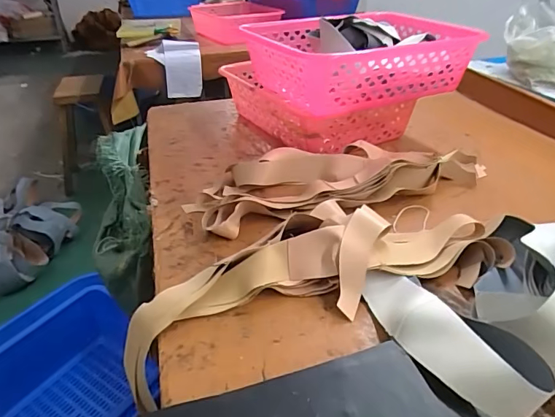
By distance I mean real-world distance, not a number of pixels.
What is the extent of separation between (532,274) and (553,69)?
0.731 meters

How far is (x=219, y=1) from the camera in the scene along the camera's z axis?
1940mm

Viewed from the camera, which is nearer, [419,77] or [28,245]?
[419,77]

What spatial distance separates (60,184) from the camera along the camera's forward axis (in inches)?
79.66

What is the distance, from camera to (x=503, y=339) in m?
0.427

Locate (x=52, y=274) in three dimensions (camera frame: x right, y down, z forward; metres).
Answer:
(-0.790, 0.224, 1.547)

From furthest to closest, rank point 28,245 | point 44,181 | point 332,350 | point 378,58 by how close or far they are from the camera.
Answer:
point 44,181 > point 28,245 > point 378,58 > point 332,350

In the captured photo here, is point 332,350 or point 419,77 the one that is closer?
point 332,350

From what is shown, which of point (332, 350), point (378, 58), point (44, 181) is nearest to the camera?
point (332, 350)

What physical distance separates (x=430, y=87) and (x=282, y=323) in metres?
0.542

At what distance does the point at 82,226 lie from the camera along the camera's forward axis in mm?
1720

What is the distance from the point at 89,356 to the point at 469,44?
125.3 cm

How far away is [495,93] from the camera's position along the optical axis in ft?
3.558

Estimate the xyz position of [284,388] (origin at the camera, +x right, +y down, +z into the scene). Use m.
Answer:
(0.006, 0.167, 0.421)

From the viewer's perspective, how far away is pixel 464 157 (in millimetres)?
764

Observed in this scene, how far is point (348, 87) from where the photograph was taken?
2.289ft

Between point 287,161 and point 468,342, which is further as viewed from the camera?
point 287,161

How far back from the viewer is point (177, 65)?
1506 millimetres

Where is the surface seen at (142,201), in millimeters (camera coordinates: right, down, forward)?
(-256, -15, 816)

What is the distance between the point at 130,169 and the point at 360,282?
0.563m

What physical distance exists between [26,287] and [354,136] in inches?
49.44

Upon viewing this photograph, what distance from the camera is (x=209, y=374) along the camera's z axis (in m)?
0.457

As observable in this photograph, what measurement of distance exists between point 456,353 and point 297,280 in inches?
7.73
